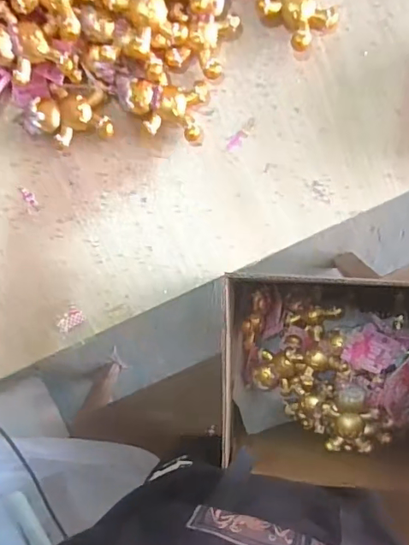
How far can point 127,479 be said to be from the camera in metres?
0.747

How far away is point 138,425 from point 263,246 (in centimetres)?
42.9

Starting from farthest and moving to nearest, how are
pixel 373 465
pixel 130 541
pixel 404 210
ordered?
pixel 404 210 → pixel 373 465 → pixel 130 541

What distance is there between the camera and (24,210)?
0.723 m

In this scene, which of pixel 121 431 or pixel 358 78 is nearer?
pixel 358 78

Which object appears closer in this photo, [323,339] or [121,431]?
[323,339]

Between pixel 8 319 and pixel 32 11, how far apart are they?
37.3cm

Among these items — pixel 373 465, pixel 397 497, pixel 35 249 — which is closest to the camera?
pixel 397 497

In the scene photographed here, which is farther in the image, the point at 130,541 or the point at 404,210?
the point at 404,210

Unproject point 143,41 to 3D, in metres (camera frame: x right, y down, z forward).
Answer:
(-0.066, -0.259, 0.656)

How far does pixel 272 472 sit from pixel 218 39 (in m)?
0.561

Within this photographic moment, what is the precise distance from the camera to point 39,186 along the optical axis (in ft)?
2.379

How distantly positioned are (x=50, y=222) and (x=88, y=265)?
0.075 m

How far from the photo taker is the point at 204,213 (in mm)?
710

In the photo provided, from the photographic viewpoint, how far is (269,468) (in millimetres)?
639

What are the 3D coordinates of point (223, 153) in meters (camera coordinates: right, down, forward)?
(0.030, -0.150, 0.706)

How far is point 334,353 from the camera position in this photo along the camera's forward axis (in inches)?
28.35

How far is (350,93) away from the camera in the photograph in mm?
705

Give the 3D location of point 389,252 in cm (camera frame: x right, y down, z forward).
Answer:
(52.4, -4.7, 139.0)

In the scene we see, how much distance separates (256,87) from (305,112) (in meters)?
0.071

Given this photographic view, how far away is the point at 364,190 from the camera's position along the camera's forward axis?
68.6 cm

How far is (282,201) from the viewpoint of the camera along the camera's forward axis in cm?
70.5

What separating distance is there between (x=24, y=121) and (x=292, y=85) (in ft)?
1.128
